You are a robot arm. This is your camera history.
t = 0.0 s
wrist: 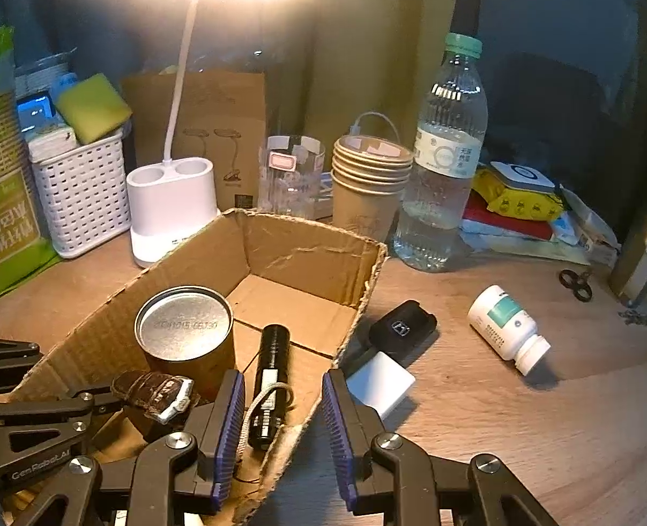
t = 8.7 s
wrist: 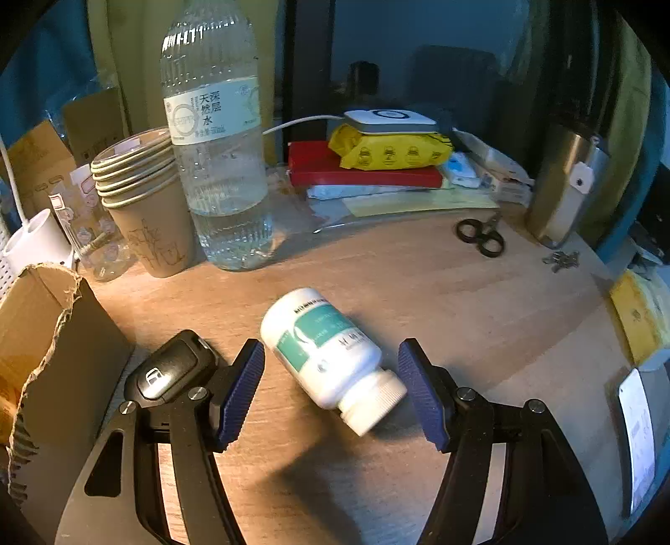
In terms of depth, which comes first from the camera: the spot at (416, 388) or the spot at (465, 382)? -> The spot at (416, 388)
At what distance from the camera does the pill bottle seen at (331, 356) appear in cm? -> 10.8cm
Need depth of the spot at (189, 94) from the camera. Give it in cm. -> 9.8cm
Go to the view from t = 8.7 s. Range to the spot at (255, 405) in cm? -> 12.6cm
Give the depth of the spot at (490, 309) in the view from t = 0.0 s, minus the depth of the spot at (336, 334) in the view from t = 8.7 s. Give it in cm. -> 13.2cm
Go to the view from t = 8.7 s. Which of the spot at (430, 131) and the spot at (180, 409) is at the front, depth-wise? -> The spot at (180, 409)
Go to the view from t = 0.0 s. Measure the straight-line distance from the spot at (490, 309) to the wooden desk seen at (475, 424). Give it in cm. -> 9.4cm
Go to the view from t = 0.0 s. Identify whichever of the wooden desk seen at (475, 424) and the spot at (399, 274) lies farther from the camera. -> The spot at (399, 274)
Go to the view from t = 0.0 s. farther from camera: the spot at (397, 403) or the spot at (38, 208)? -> The spot at (38, 208)
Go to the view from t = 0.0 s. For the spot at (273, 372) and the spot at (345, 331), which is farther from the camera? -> The spot at (345, 331)
